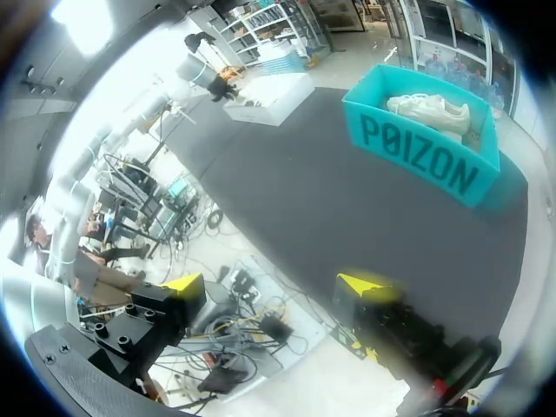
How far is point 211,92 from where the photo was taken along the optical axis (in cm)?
66.6

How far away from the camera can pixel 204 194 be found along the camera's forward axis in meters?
2.06

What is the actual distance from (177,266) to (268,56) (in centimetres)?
307.8

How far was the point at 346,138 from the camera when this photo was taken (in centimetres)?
50.4

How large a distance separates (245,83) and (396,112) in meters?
3.97

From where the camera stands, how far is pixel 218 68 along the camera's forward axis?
3632 mm

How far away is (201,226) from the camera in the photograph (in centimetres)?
183.4

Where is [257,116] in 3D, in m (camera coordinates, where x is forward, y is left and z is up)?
(0.715, 0.062, 0.404)

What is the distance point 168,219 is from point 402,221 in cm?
216.5

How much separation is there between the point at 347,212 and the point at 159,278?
90.74 inches

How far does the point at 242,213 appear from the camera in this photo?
567 millimetres

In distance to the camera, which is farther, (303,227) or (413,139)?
(303,227)

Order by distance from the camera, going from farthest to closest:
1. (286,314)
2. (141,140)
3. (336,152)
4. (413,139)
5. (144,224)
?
(141,140)
(144,224)
(286,314)
(336,152)
(413,139)

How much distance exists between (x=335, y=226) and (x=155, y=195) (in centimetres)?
245.8

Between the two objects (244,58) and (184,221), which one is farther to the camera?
(244,58)

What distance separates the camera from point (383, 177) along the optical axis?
398 millimetres

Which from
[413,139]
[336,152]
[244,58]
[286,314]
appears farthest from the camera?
[244,58]

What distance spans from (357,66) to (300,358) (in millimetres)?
3435

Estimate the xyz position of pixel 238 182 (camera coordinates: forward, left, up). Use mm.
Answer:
(641, 120, 100)

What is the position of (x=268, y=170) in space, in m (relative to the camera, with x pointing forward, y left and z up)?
(0.598, 0.014, 0.133)

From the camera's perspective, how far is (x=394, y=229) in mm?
338

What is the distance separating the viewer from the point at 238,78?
375.6 cm

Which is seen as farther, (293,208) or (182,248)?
(182,248)
